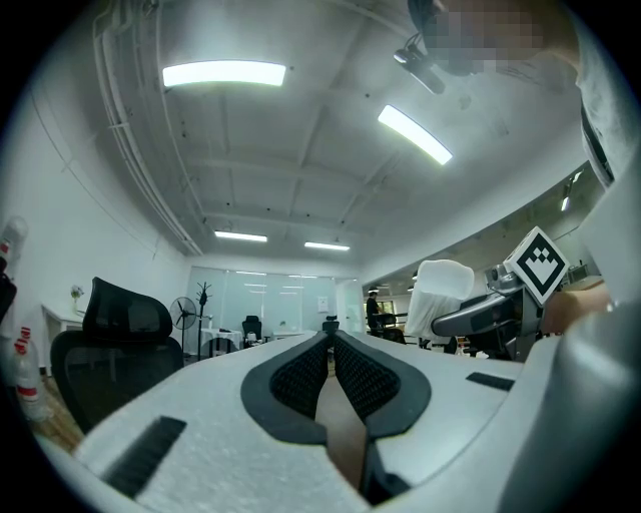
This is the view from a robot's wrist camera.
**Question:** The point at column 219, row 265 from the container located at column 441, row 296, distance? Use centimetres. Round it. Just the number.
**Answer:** 468

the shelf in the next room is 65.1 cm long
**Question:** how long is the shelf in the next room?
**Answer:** the shelf in the next room is 65.1 cm long.

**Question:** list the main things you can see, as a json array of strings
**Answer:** ["black mesh office chair", "standing fan", "coat rack", "ceiling lights", "plastic bottles", "black and white square marker", "gripper jaws", "person"]

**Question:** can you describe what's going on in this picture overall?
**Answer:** it's a wide fisheye view from a gripper in a bright white room, with its dark textured jaws in the foreground. someone is leaning in at the upper right with their face blurred out, and a device with a black and white square marker is on the right. there are office chairs, a fan and a glass partition further back.

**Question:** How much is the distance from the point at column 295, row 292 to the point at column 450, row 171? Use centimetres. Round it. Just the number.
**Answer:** 478

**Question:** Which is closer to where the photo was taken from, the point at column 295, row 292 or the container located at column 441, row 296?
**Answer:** container located at column 441, row 296

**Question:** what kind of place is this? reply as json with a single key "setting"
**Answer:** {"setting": "indoor office or workspace"}

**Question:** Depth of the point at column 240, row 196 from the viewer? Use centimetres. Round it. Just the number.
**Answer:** 320

